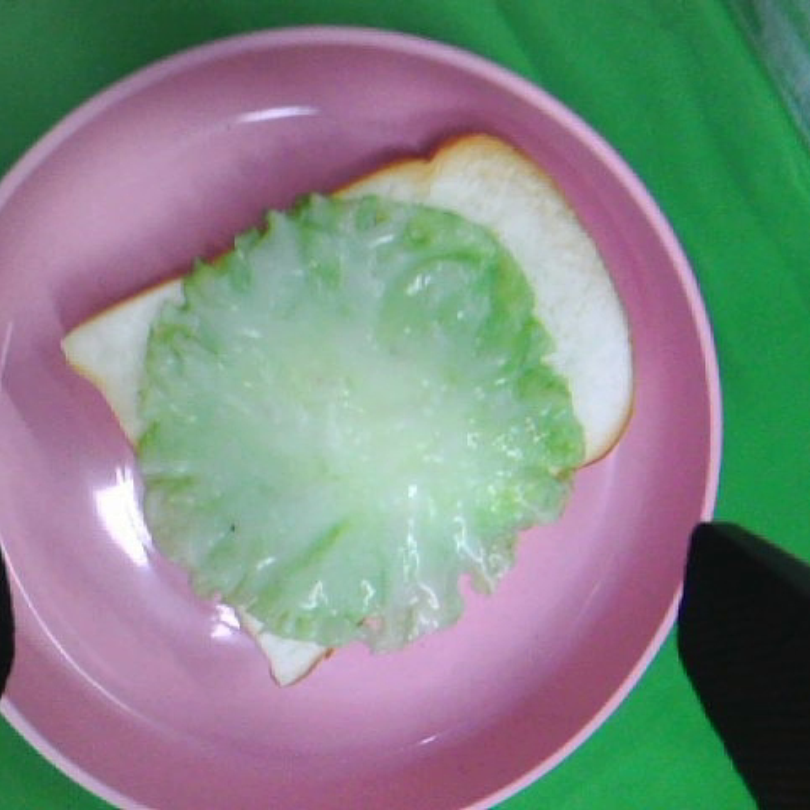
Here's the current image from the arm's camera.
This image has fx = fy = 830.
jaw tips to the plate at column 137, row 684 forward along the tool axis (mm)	82
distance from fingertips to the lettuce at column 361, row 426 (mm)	93
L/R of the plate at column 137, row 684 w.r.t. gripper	left
